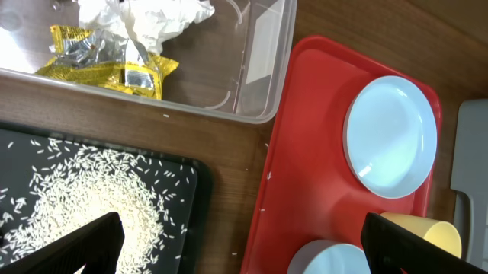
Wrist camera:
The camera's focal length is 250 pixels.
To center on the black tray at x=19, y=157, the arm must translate left.
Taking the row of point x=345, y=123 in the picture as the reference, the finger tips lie below it.
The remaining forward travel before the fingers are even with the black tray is 0.132 m.
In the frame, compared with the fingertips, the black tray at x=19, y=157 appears higher.
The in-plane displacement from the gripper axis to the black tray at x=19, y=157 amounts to 0.216 m to the left and 0.048 m down.
